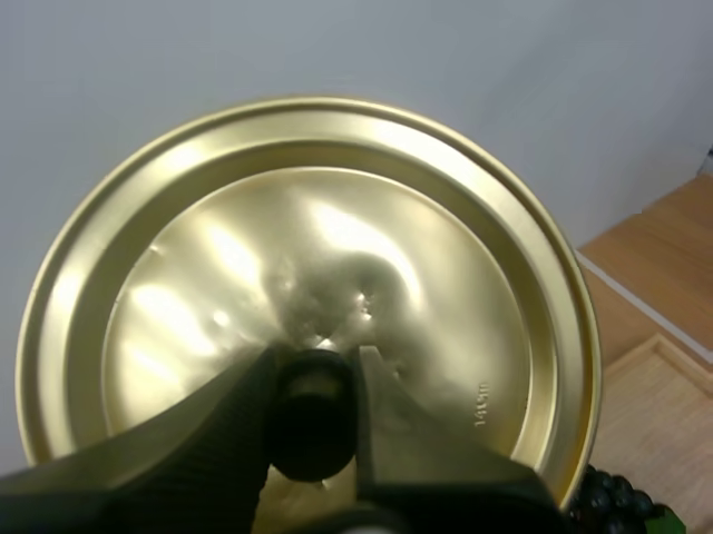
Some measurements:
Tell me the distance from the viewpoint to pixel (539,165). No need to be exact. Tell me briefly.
Close to 43 centimetres.
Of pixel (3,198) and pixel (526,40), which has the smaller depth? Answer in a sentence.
Pixel (3,198) is closer.
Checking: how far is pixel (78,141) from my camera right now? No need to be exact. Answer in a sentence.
The depth is 21 centimetres.
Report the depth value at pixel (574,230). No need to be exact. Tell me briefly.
Roughly 57 centimetres from the viewpoint.
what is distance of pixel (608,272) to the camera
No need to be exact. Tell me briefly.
Estimated at 58 centimetres.
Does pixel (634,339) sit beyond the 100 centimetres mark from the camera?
no
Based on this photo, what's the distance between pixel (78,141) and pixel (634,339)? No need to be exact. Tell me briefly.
About 58 centimetres, straight-line.
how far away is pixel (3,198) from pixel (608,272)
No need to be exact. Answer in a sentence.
They're about 63 centimetres apart.
